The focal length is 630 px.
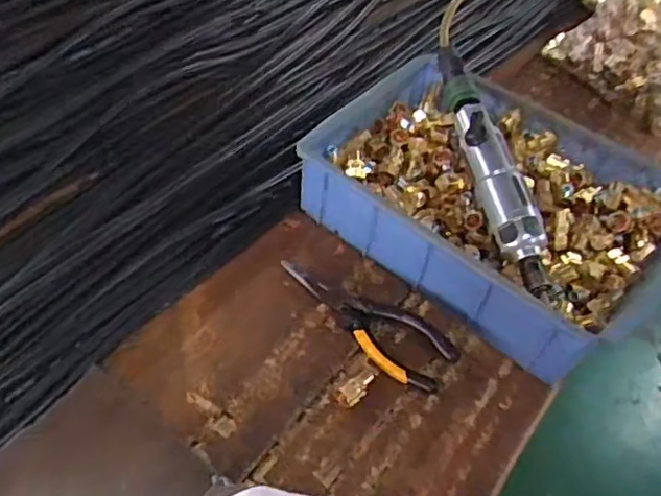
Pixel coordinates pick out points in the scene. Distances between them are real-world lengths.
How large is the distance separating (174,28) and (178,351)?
43.0cm

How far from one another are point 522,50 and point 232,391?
1.821 ft

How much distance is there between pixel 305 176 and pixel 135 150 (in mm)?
181

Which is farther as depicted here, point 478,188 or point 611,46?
point 611,46

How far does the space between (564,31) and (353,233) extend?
413 millimetres

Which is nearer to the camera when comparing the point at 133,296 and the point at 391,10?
the point at 133,296

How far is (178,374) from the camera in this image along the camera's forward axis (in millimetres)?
488

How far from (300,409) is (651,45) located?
53.7 centimetres

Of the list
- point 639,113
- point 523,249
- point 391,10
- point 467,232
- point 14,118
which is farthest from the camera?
point 391,10

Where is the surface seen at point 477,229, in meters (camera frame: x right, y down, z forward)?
(0.121, -0.015, 0.536)

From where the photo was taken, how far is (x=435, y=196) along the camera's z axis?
556 mm

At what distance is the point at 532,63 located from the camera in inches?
30.39

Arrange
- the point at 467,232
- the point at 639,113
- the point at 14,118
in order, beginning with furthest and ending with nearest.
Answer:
1. the point at 639,113
2. the point at 14,118
3. the point at 467,232

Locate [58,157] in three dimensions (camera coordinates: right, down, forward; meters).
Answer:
(-0.269, -0.090, 0.609)

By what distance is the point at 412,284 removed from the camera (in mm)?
552

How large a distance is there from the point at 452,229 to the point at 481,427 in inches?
6.71

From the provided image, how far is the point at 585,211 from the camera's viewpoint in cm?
55.1

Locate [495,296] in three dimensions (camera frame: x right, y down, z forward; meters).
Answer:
(0.124, 0.037, 0.490)

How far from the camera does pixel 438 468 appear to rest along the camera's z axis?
1.522ft

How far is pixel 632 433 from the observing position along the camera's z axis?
1.452 metres

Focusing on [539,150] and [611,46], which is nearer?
[539,150]

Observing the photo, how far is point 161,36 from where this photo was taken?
0.737 m

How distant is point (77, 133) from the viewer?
628 mm
